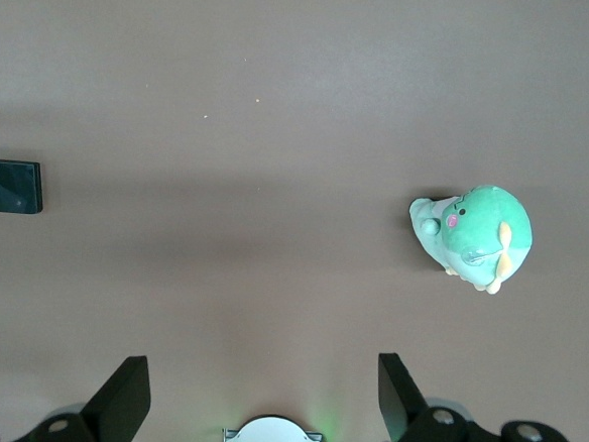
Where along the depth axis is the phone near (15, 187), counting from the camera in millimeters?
Approx. 606 mm.

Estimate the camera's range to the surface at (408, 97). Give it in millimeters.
Approx. 583 mm.

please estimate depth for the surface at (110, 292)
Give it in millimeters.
Approx. 670 mm.

